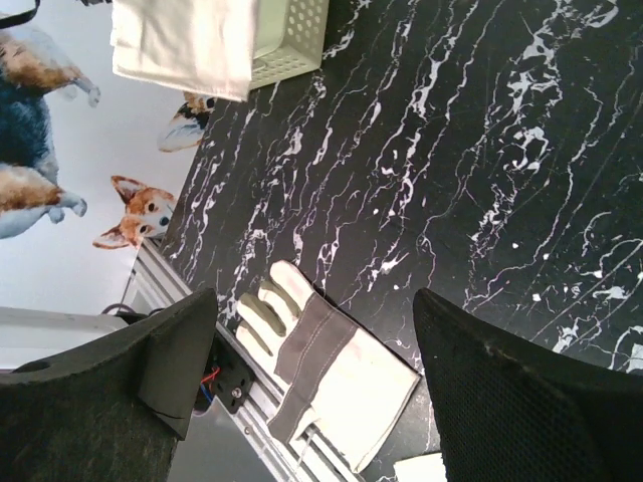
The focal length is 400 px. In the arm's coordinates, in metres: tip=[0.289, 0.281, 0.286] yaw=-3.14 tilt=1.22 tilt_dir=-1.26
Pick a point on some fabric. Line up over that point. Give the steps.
Fabric: pixel (193, 45)
Where the gripper would land: (509, 324)
Gap right in the picture ~ -0.182 m
Gap up in the picture ~ 0.240 m
Picture right, in the arm's axes = (cos(yaw), sin(yaw)) = (cos(-3.14), sin(-3.14)) = (-1.000, -0.002)
Picture up, in the arm's axes = (-sin(yaw), cos(yaw)) = (0.002, -1.000)
Move = gap right * picture right + gap up * picture up = -0.182 * (-1.000, -0.002) + 0.240 * (0.002, -1.000) = (0.182, -0.240) m
Goal = tip + move = (0.289, 0.281) + (0.182, -0.240) = (0.471, 0.041) m
Length of the move = sqrt(0.182**2 + (-0.240)**2) = 0.301 m
Already lined up (within 0.02 m)? 0.301 >= 0.02, so no
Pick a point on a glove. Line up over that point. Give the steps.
Glove: pixel (345, 386)
Where the gripper would land: (509, 324)
Gap right in the picture ~ -0.174 m
Gap up in the picture ~ -0.063 m
Picture right, in the arm's axes = (cos(yaw), sin(yaw)) = (cos(-3.14), sin(-3.14)) = (-1.000, -0.002)
Picture up, in the arm's axes = (-sin(yaw), cos(yaw)) = (0.002, -1.000)
Move = gap right * picture right + gap up * picture up = -0.174 * (-1.000, -0.002) + (-0.063) * (0.002, -1.000) = (0.174, 0.063) m
Goal = tip + move = (0.289, 0.281) + (0.174, 0.063) = (0.463, 0.344) m
Length of the move = sqrt(0.174**2 + 0.063**2) = 0.185 m
Already lined up (within 0.02 m)? 0.185 >= 0.02, so no
